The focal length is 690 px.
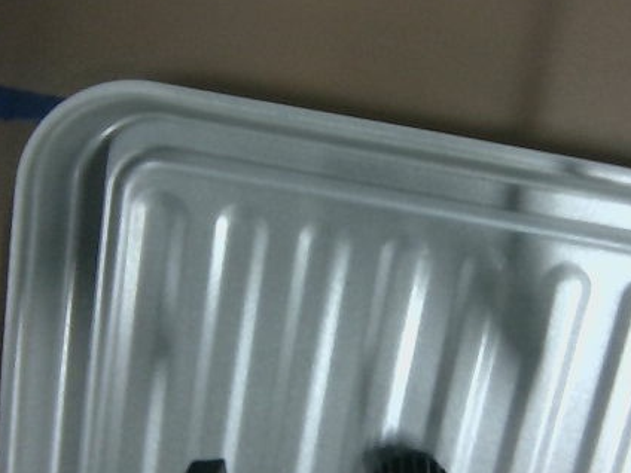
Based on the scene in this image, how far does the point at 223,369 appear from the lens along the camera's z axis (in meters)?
0.18

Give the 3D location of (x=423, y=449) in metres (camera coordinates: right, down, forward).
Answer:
(0.028, 0.055, 0.175)

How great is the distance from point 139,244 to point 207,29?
2.11 inches

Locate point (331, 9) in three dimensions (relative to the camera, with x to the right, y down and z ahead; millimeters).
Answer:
(4, -51, 154)

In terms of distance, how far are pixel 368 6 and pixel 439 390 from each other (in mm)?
94

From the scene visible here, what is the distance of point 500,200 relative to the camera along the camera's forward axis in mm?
157

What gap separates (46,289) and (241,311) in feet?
0.16

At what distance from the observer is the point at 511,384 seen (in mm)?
168

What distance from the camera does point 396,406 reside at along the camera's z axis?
17.3 cm

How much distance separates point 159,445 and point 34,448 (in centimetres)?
3.3

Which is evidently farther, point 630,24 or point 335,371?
point 335,371

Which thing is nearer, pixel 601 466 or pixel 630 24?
pixel 630 24

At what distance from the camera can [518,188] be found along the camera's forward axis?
15.6 centimetres

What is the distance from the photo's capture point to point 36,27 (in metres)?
0.16

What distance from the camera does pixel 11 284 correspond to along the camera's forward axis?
0.17m

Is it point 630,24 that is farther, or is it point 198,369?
point 198,369

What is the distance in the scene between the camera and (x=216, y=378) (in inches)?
6.95

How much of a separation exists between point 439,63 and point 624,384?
9.1 cm

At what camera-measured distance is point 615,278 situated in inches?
6.26

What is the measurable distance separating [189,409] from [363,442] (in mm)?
45

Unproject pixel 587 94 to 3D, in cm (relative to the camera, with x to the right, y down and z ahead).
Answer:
(6.2, -3.3, 15.2)
